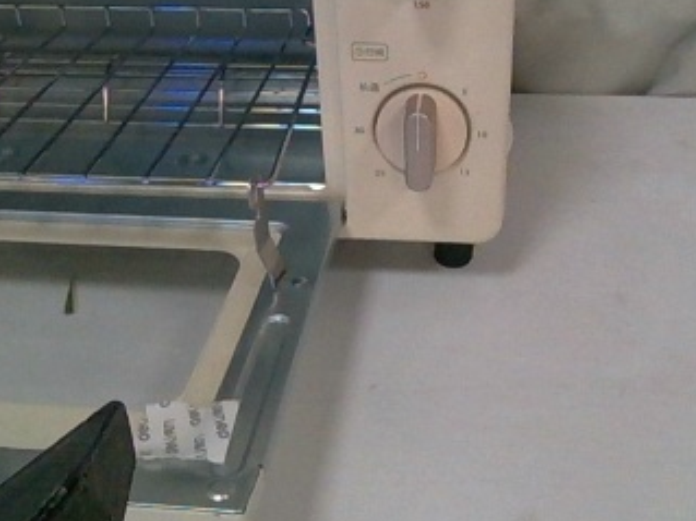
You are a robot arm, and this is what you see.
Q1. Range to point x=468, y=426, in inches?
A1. 12.0

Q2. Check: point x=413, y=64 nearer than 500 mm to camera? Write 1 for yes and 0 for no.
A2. 1

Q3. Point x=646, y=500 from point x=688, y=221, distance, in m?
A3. 0.182

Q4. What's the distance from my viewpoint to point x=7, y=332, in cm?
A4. 35.2

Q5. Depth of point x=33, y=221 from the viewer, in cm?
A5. 35.3

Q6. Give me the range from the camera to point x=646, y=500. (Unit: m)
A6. 0.276

